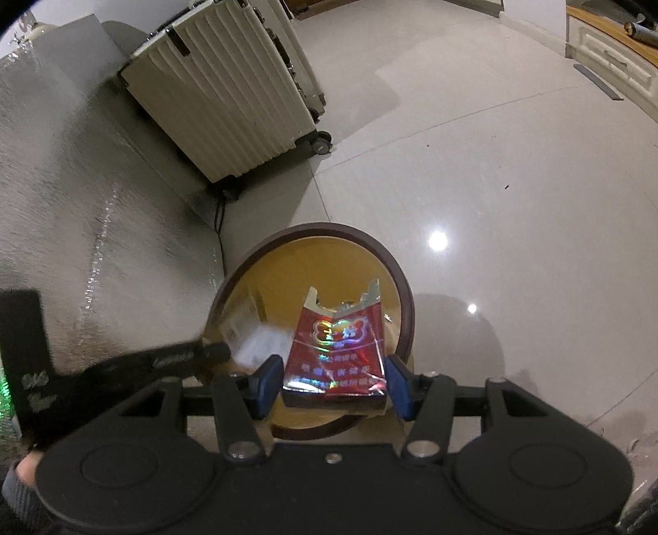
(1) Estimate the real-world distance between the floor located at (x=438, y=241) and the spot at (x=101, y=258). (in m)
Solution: My estimate is 0.60 meters.
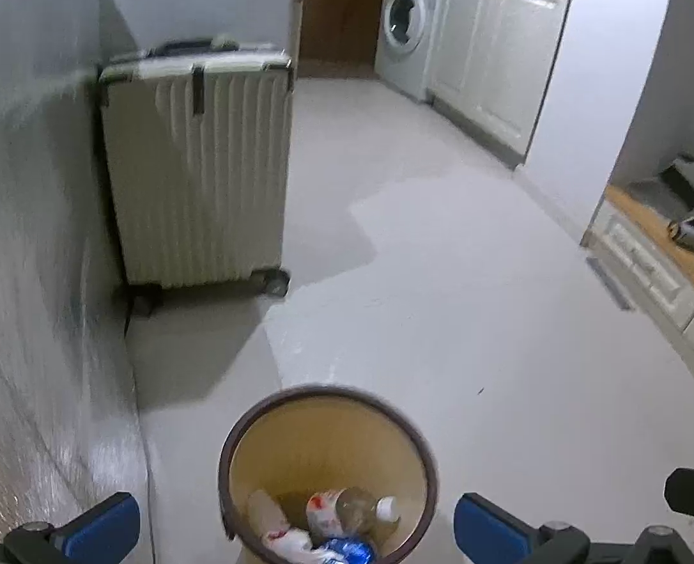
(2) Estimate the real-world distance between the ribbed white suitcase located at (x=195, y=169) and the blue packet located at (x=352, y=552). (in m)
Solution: My estimate is 0.69 meters.
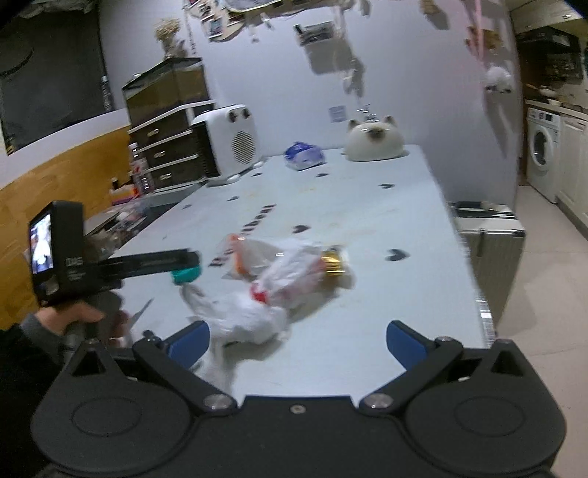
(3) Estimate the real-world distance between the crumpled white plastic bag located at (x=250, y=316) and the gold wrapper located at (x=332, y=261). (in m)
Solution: My estimate is 0.12 meters.
